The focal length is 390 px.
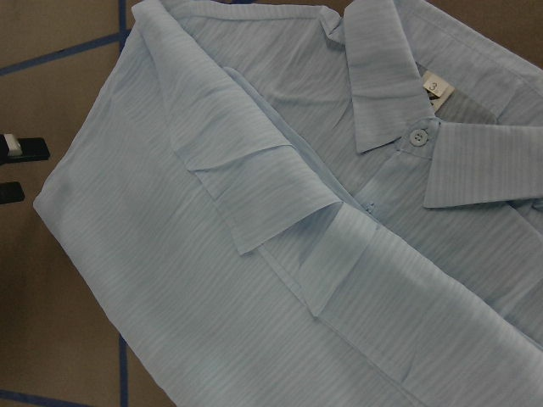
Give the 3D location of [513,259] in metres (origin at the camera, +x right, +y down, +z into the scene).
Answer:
(0.165, 0.040, 0.269)

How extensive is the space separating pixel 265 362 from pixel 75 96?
13.56 inches

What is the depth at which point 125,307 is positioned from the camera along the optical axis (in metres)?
0.381

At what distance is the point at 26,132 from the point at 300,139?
337mm

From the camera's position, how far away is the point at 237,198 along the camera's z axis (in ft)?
1.128

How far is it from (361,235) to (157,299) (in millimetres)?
200

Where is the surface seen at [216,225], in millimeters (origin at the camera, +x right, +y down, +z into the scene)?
(-50, 20, 351)

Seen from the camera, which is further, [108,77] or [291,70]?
[108,77]

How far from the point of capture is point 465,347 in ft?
0.882

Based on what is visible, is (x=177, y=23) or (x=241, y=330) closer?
(x=241, y=330)

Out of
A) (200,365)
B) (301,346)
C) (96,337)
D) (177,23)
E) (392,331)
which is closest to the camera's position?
(392,331)

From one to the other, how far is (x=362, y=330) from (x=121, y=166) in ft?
0.906

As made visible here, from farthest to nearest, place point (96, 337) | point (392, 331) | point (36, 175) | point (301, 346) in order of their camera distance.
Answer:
1. point (36, 175)
2. point (96, 337)
3. point (301, 346)
4. point (392, 331)

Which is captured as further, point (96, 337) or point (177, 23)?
point (96, 337)

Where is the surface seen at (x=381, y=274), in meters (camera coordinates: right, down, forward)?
(0.082, 0.054, 0.295)

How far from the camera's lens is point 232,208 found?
346 millimetres

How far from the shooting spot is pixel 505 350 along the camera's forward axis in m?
0.258

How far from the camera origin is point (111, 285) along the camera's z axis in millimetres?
390

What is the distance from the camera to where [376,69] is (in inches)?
12.12

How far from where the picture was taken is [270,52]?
34.7 centimetres

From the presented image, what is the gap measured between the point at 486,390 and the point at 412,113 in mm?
201

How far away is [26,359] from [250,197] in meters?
0.325

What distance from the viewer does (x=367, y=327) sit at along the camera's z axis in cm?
29.9
